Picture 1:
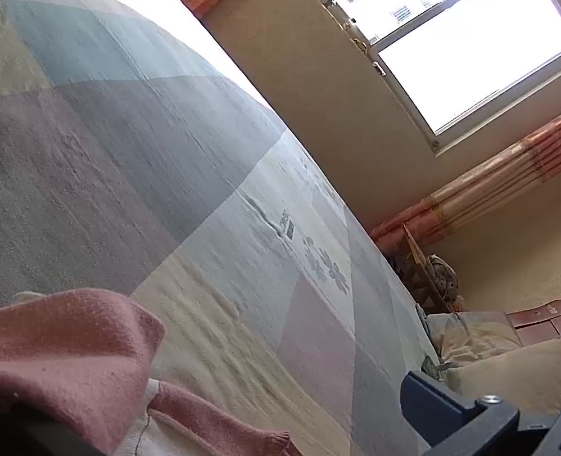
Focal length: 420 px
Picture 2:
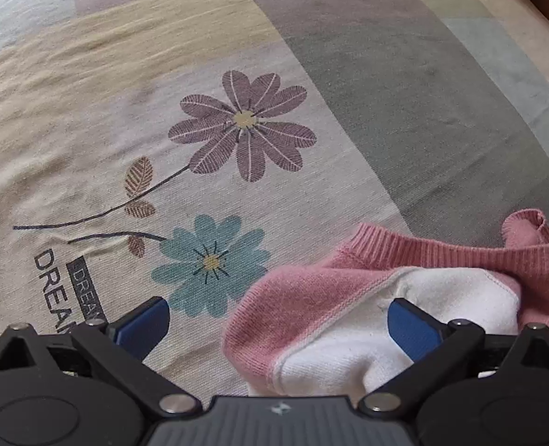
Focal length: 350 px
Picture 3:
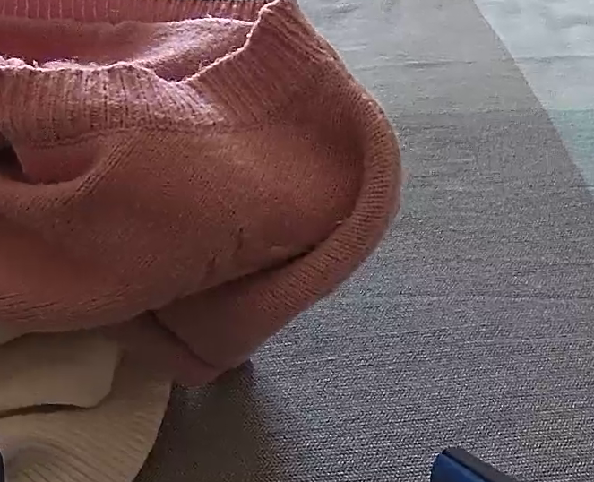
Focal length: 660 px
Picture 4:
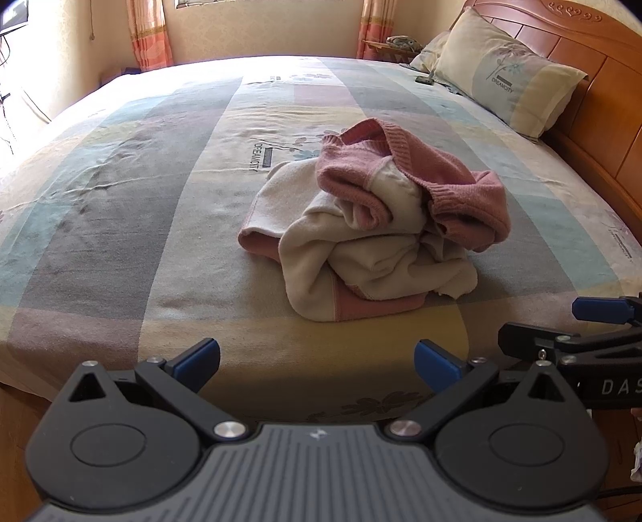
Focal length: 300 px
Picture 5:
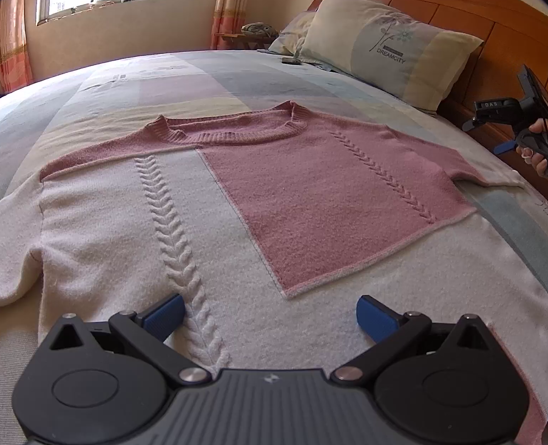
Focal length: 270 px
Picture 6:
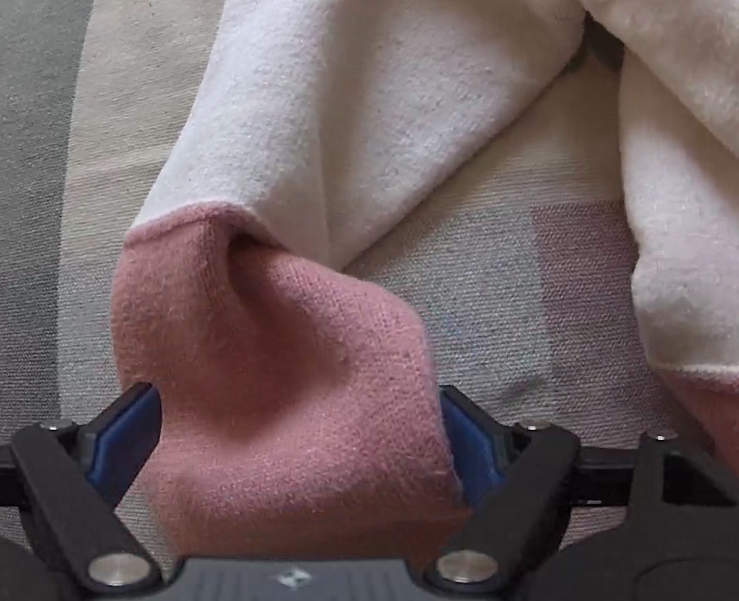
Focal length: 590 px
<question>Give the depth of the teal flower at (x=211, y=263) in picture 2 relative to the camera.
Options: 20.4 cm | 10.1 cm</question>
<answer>20.4 cm</answer>
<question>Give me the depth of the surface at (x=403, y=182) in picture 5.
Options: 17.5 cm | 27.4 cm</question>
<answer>27.4 cm</answer>
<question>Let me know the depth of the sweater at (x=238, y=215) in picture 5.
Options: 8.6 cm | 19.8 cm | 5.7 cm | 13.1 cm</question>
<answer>19.8 cm</answer>
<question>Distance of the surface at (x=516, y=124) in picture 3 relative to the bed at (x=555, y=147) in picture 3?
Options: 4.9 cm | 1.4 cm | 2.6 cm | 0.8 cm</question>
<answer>2.6 cm</answer>
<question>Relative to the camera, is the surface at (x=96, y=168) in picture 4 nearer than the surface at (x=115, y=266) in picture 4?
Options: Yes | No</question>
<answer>No</answer>
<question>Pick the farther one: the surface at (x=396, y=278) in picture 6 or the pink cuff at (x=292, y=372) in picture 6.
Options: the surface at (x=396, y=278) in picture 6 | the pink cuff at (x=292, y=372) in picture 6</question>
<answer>the surface at (x=396, y=278) in picture 6</answer>
